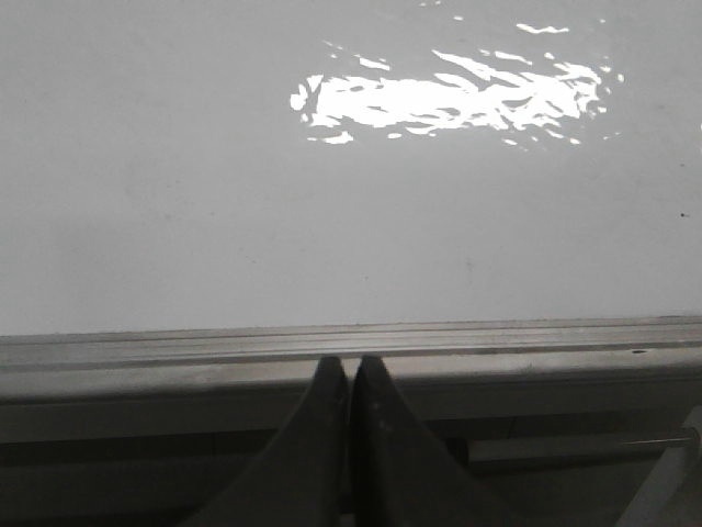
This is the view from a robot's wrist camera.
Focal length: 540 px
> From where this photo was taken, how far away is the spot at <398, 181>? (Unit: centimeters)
18.9
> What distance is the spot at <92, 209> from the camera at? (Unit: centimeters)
17.7
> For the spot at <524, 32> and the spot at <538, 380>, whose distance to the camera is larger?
spot at <524, 32>
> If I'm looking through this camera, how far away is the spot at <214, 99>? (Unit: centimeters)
18.7
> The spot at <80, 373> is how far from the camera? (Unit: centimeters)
16.2
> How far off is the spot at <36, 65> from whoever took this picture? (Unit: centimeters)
18.1
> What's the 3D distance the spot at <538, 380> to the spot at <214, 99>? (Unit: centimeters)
14.4
